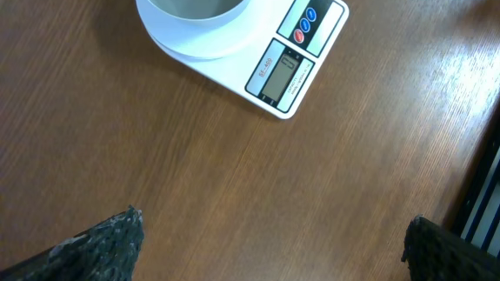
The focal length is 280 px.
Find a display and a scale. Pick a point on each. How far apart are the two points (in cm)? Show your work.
Display: pixel (284, 70), depth: about 31.6 cm
Scale: pixel (259, 54), depth: about 31.2 cm
Offset in the image plane: about 3.2 cm
Depth offset = 31.6 - 31.2 = 0.4 cm
Straight-line distance = sqrt(offset in the image plane^2 + depth offset^2) = sqrt(3.2^2 + 0.4^2) = 3.2 cm
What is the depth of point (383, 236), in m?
0.328
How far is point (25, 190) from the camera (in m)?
0.323
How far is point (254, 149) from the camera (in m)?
0.330
